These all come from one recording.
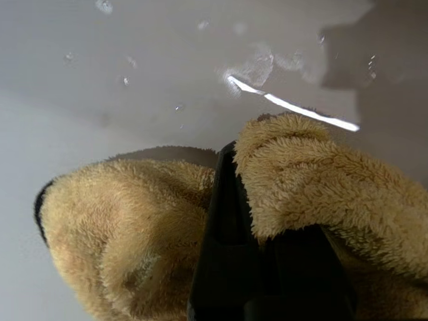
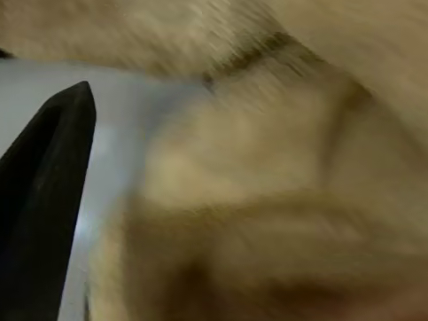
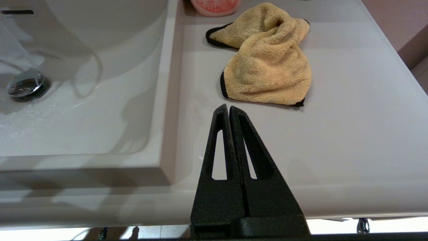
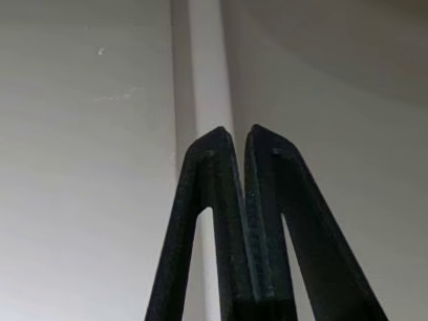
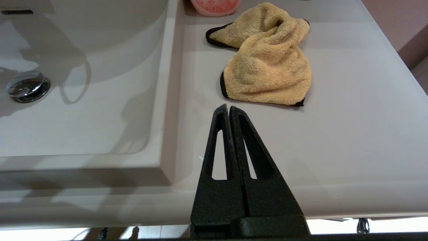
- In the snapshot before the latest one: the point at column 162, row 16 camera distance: 398 mm.
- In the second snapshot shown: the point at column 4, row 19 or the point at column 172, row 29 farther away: The point at column 4, row 19.
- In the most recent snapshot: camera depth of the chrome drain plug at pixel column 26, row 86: 403 mm.
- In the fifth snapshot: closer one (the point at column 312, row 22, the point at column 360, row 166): The point at column 360, row 166.
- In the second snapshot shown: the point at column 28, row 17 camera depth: 133 mm.
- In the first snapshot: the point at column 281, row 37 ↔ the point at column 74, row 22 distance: 103 mm.
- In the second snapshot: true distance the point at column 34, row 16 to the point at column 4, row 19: 12 mm.
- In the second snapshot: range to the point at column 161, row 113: 151 mm.
